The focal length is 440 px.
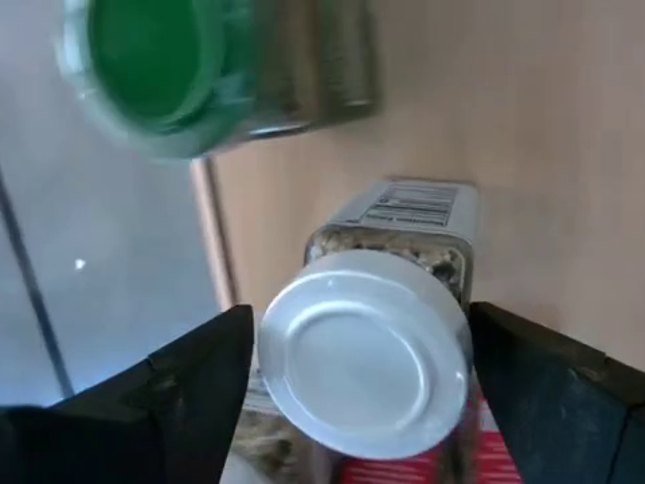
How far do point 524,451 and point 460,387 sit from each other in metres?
0.02

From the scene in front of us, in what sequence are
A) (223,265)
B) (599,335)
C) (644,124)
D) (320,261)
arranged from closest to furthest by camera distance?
(320,261) < (644,124) < (599,335) < (223,265)

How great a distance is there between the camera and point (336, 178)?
182 millimetres

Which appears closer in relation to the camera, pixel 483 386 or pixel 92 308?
pixel 483 386

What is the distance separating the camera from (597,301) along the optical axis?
16.5 centimetres

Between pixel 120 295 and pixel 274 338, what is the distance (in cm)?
151.7

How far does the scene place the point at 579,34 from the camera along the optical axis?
0.460ft

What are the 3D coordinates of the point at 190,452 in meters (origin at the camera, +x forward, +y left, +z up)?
(0.063, 0.019, -0.031)

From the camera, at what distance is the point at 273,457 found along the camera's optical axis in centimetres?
13.1

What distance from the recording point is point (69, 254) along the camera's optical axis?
1474mm

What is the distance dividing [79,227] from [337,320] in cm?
155.1

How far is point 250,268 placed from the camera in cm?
21.1

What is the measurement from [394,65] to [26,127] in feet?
5.12

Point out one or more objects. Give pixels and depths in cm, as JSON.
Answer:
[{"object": "green-lidded jar", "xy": [160, 61], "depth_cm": 7.7}, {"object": "white-lidded spice jar", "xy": [360, 356], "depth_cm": 8.3}]

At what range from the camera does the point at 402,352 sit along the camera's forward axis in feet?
0.26

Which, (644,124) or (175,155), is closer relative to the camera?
(175,155)

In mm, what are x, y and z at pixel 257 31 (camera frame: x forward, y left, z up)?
(78, 12, 38)

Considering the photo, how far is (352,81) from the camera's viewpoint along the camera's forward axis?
0.13 metres
